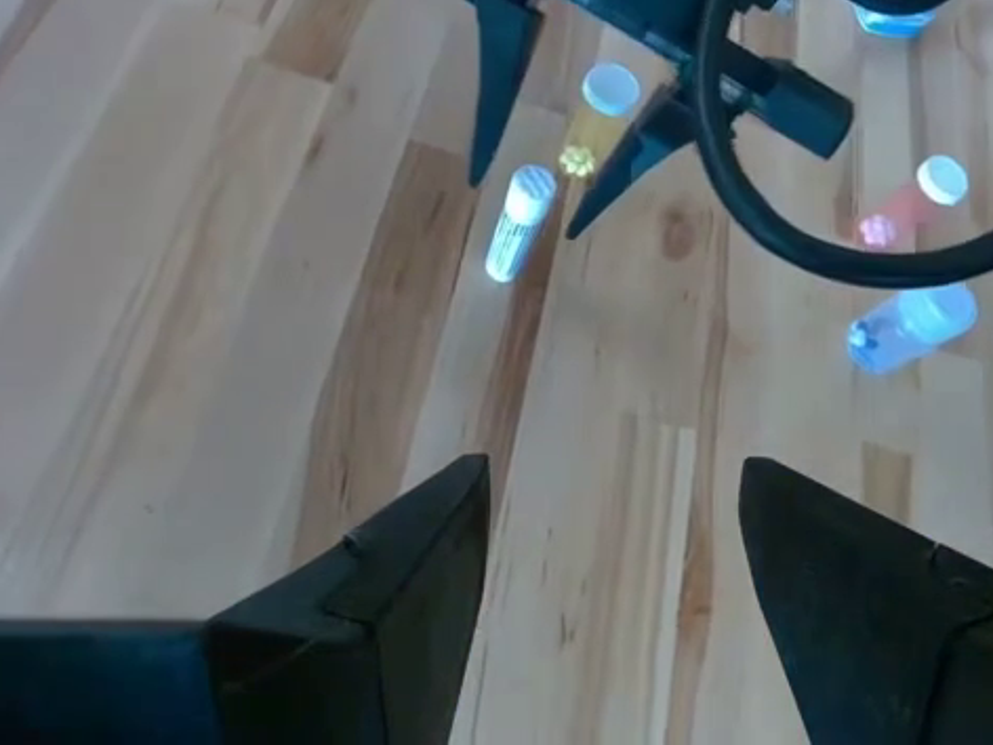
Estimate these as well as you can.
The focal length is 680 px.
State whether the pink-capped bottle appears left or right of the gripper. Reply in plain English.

To center on the pink-capped bottle, the arm must translate right.

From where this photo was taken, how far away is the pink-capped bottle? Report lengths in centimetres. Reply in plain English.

Measured from the camera, the pink-capped bottle is 35.6 cm away.

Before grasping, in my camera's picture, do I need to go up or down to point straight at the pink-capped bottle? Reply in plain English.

Judging by the wrist camera, the tool tip reaches alignment with the pink-capped bottle by moving up.

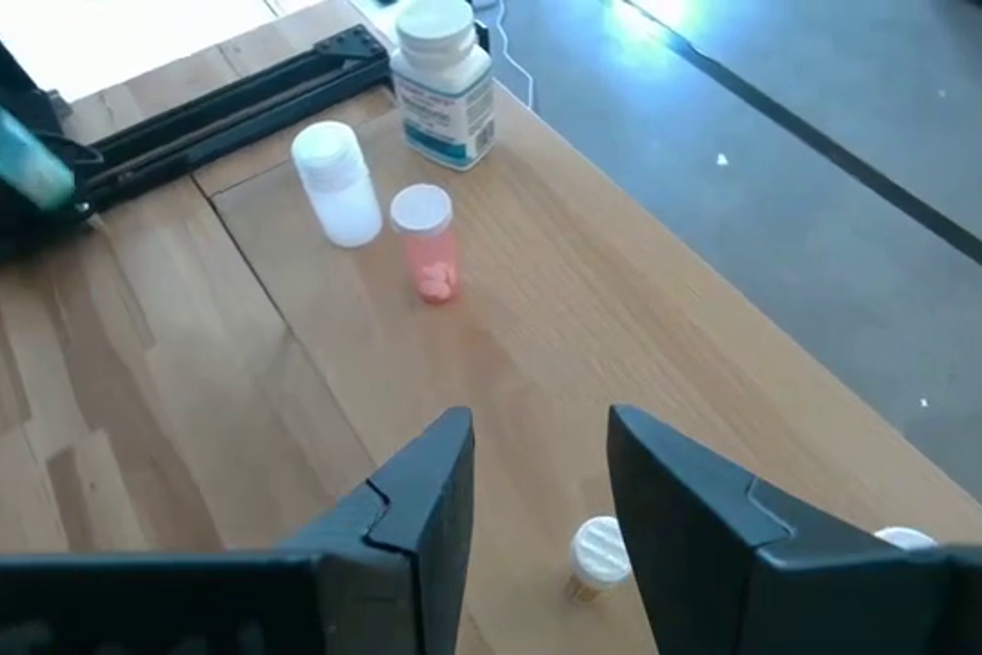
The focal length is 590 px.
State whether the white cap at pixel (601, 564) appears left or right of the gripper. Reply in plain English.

To center on the white cap at pixel (601, 564), the arm must translate right.

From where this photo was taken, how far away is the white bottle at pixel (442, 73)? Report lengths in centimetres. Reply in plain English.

Measured from the camera, the white bottle at pixel (442, 73) is 30.2 cm away.

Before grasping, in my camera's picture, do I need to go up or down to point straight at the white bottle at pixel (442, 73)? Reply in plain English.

Judging by the wrist camera, the tool tip reaches alignment with the white bottle at pixel (442, 73) by moving up.

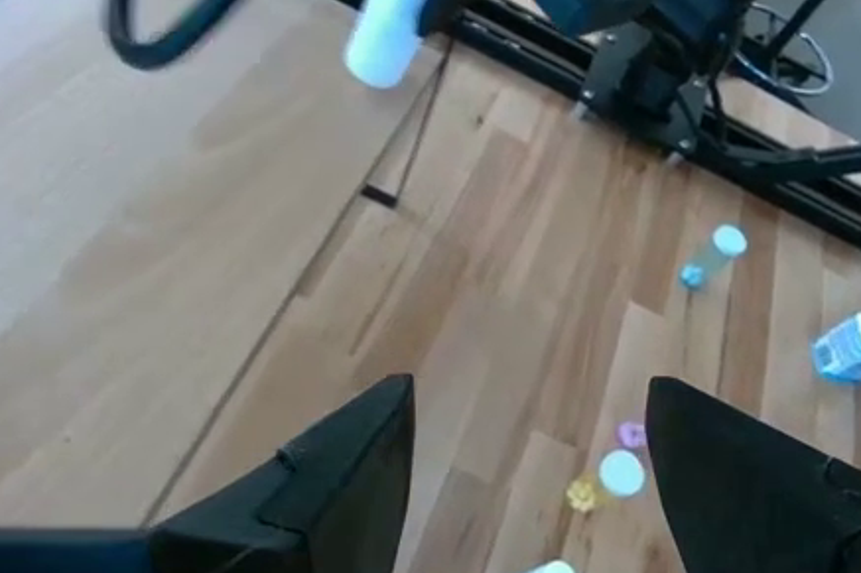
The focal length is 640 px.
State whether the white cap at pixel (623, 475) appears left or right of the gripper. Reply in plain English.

To center on the white cap at pixel (623, 475), the arm must translate right.

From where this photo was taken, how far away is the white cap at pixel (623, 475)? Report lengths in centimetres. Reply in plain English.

Measured from the camera, the white cap at pixel (623, 475) is 37.9 cm away.

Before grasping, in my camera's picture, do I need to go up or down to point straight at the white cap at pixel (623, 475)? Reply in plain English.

Judging by the wrist camera, the tool tip reaches alignment with the white cap at pixel (623, 475) by moving down.

